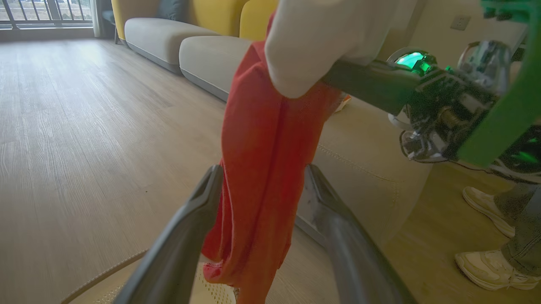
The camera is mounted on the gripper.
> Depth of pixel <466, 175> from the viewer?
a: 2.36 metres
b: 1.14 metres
b
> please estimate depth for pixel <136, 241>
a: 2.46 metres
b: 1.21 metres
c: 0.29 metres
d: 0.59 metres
d
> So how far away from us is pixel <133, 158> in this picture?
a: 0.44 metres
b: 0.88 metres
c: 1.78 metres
b
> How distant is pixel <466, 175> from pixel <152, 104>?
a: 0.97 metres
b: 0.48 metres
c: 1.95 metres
c
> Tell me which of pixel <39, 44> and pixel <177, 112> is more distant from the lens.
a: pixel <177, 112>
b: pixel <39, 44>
b
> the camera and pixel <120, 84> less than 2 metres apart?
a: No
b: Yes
b
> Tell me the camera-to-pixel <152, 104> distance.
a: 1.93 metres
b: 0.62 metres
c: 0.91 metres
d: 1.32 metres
d
